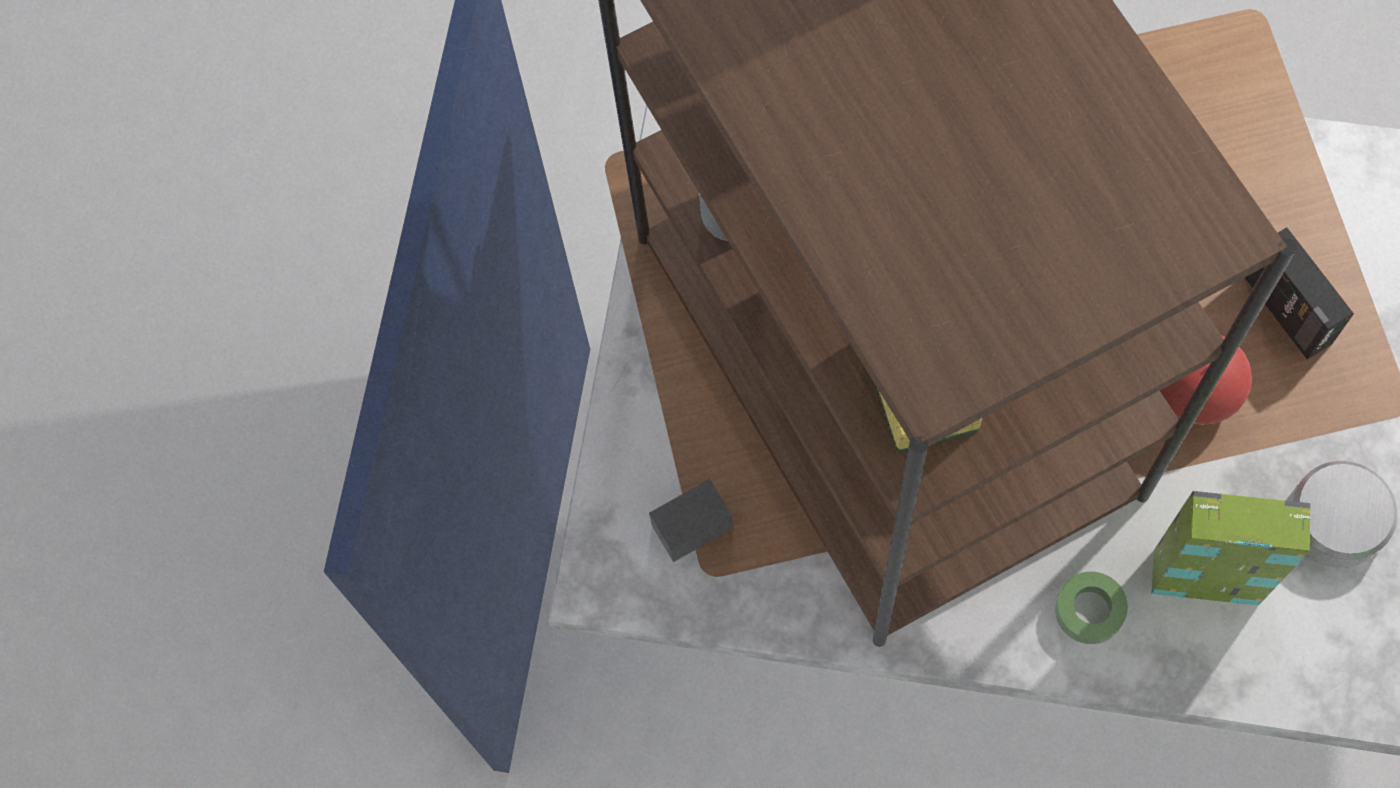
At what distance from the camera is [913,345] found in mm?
1207

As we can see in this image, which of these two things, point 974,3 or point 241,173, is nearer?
point 974,3

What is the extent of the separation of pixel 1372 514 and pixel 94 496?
67.77 inches

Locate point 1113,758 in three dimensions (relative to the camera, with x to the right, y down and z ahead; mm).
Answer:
(521, 459, 2536)

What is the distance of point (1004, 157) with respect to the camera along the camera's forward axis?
1.25 m

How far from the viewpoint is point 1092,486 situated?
1.70 m

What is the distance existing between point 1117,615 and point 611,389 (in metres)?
0.47

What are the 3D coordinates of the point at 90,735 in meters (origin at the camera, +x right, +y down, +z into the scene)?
(-0.786, 0.441, 2.598)

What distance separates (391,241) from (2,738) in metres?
0.84

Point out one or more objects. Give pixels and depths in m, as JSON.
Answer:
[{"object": "box", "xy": [1306, 303], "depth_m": 1.691}]

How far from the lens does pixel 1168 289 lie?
1213 mm

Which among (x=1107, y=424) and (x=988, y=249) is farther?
(x=1107, y=424)

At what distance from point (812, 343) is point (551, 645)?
130.2 cm

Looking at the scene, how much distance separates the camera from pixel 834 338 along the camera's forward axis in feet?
4.57

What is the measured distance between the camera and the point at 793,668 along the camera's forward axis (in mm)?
2591

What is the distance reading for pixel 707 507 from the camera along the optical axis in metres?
1.69

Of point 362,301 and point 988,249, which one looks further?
point 362,301

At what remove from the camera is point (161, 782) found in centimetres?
257.4
